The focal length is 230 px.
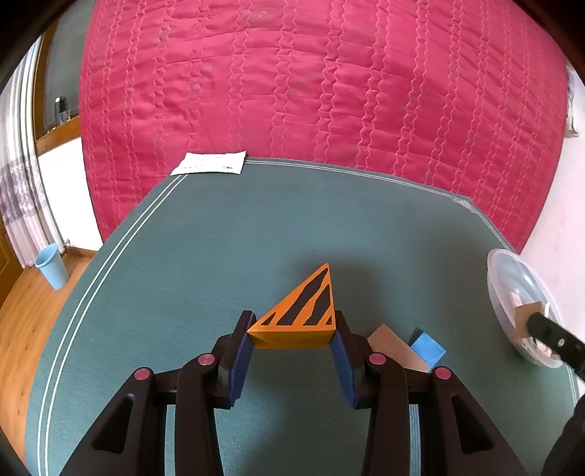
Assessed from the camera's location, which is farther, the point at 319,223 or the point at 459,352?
the point at 319,223

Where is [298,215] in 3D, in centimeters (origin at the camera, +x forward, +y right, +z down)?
(31.0, 0.7, -5.8)

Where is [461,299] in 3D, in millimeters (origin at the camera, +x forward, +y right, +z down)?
(221, 210, 53)

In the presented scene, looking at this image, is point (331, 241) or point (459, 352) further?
point (331, 241)

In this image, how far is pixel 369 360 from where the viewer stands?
7.7 centimetres

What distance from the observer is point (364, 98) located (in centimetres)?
38.7

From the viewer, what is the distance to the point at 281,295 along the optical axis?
20.6 centimetres

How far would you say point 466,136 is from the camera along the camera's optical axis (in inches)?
15.64

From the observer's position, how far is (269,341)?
0.337 ft

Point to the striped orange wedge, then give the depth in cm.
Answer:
(303, 311), 10.5 cm

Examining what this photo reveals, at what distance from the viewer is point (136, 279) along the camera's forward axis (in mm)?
195

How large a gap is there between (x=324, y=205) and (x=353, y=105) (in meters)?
0.274

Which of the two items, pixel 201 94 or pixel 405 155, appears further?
pixel 405 155

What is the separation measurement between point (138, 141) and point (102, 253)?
400mm

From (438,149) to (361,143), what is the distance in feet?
0.705

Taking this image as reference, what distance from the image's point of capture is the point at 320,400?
13.8cm

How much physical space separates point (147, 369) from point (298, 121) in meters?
0.501

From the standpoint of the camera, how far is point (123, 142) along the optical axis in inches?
16.60
